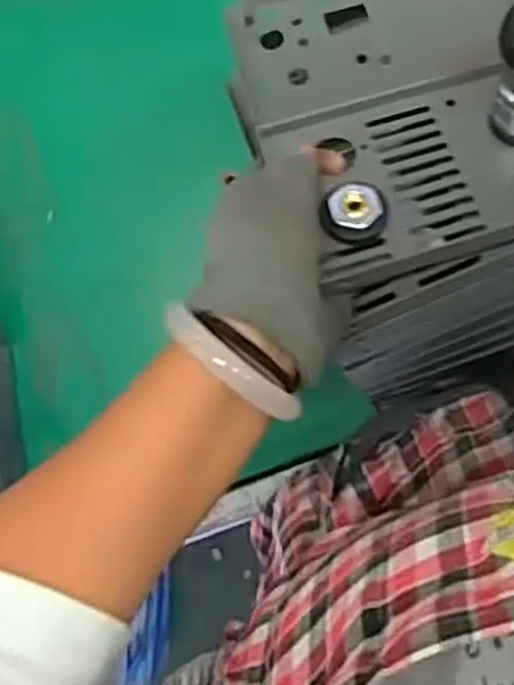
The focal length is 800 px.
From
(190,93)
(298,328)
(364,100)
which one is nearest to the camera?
(298,328)

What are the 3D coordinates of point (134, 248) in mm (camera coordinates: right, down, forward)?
(-85, -68, 570)

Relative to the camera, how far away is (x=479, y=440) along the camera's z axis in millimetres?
386

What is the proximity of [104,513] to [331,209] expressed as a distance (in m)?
0.152

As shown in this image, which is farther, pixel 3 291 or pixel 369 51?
pixel 3 291

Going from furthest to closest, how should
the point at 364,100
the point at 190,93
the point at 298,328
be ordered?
the point at 190,93 → the point at 364,100 → the point at 298,328

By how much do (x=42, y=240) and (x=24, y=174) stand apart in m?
0.051

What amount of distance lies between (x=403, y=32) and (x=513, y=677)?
0.285 metres

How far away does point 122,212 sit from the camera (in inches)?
22.53

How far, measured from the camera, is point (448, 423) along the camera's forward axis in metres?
0.397

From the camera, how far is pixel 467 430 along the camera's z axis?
1.282 feet

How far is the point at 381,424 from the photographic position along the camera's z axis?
0.443m

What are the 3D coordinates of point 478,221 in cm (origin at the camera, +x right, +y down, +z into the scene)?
(10.0, -5.4, 35.2)

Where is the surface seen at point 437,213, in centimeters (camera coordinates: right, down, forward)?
(8.2, -5.9, 35.7)

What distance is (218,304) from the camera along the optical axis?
32.5cm

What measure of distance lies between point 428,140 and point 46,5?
347 millimetres

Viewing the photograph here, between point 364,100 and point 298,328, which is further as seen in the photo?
point 364,100

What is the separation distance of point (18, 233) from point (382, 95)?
308mm

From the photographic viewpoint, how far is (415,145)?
37.3 cm

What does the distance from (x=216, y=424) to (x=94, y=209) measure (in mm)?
303

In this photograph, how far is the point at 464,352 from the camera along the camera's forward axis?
1.508 ft

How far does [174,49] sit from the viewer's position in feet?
1.846

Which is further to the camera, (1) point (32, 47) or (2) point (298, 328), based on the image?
(1) point (32, 47)
